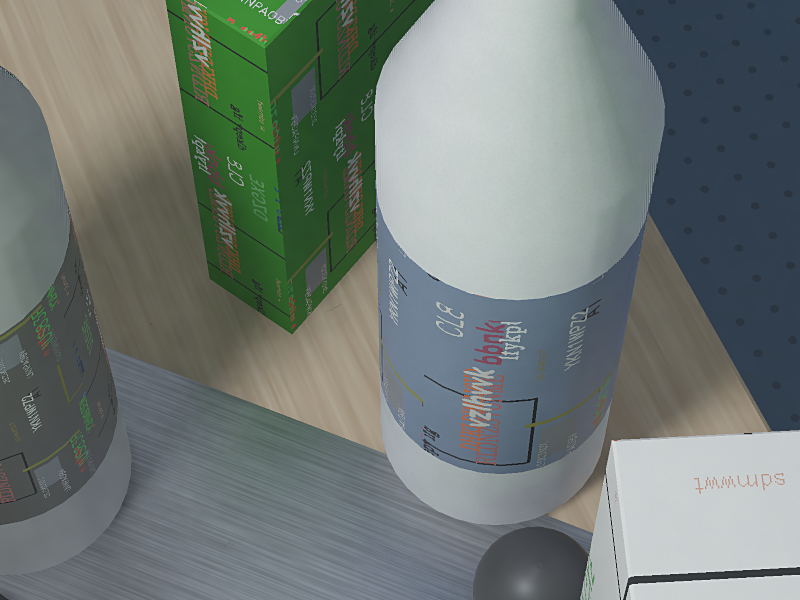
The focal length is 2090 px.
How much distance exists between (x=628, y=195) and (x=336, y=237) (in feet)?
0.634

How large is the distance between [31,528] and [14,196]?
0.163 metres

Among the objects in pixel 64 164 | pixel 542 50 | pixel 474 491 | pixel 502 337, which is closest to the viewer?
pixel 542 50

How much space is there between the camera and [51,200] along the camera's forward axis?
21.44 inches

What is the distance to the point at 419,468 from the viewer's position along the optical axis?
0.675 metres

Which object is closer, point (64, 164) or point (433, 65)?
point (433, 65)

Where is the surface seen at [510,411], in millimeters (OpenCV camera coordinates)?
(33, 33, 618)

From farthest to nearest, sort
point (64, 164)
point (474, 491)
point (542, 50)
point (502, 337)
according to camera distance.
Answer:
point (64, 164) → point (474, 491) → point (502, 337) → point (542, 50)

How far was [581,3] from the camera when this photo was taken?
19.41 inches

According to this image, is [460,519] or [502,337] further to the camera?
[460,519]

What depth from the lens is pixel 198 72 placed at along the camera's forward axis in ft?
2.043

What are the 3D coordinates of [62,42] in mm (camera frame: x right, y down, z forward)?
(-128, -97, 792)

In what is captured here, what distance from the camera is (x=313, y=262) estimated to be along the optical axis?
0.708 meters

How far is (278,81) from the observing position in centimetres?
60.4

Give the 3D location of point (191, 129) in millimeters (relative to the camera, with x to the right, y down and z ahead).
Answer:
(-65, -53, 656)

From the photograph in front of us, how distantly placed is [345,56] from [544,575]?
0.555 feet

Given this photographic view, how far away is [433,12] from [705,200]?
0.967 metres

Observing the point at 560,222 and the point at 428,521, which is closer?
the point at 560,222

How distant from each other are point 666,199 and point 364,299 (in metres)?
0.760

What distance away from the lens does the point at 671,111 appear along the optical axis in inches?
59.20

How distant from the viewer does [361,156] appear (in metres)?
0.691

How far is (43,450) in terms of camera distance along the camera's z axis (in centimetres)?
61.8

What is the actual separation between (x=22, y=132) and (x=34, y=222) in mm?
23
